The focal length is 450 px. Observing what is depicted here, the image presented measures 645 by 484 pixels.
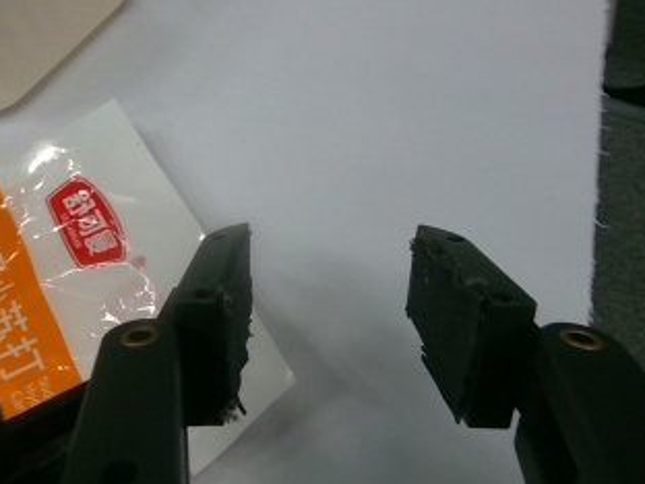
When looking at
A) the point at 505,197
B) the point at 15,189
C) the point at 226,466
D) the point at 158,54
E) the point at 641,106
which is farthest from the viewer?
the point at 641,106

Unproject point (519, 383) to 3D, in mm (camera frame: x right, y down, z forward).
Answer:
(33, 24, 77)

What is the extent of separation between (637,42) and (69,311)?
4.740ft

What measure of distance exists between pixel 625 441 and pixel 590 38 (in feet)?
0.927

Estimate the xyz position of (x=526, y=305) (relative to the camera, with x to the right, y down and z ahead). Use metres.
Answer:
(0.032, 0.010, 0.074)

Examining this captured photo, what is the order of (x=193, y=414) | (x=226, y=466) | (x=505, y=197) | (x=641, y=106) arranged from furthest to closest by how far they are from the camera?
1. (x=641, y=106)
2. (x=505, y=197)
3. (x=226, y=466)
4. (x=193, y=414)

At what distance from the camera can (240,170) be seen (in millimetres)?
208

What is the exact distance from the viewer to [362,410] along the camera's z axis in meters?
0.159

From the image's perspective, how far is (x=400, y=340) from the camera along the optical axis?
17.3cm

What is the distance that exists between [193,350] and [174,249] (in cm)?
11.2

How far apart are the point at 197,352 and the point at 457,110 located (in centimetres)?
20.1

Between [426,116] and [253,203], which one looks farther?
[426,116]

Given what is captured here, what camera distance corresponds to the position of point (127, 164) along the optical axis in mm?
190

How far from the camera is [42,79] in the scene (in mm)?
230

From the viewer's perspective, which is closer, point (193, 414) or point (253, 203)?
point (193, 414)

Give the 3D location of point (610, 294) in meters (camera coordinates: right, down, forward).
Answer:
(0.543, 0.100, 0.892)

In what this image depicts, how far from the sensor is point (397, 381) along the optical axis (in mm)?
165

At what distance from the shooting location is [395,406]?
161 millimetres

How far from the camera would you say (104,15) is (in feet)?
0.809

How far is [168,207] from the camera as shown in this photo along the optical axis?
186 millimetres

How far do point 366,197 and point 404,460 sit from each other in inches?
4.19

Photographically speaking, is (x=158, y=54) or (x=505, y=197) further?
(x=158, y=54)

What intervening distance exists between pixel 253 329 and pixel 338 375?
1.40 inches
